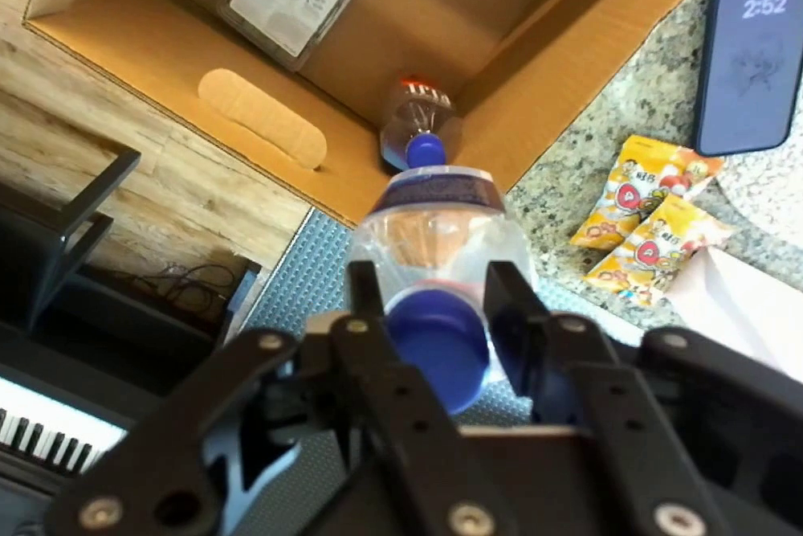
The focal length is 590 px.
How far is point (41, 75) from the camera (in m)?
1.486
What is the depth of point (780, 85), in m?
0.465
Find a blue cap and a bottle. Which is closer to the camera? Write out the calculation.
Blue cap: pixel (434, 325), depth ≈ 15.4 cm
Bottle: pixel (420, 135), depth ≈ 47.3 cm
Compare the depths: 15.4 < 47.3
Answer: blue cap
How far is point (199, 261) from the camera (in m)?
1.735
